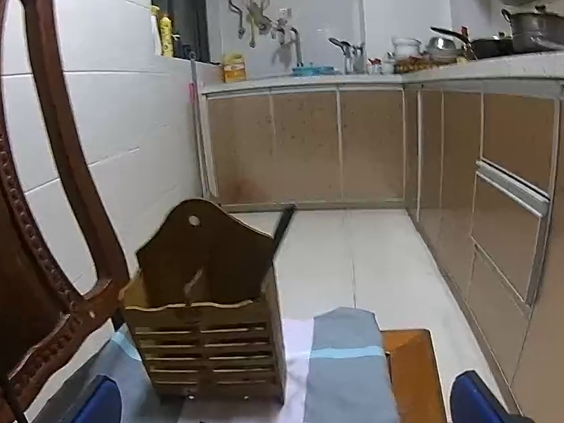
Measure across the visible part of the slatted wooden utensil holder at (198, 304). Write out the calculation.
True span ≈ 20.1 cm
Opposite edges: (189, 200), (210, 397)
Apparent span = sqrt((210 - 189)^2 + (397 - 200)^2) = 198 px
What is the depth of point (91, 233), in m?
0.473
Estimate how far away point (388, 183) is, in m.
2.277
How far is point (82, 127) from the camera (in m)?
1.043
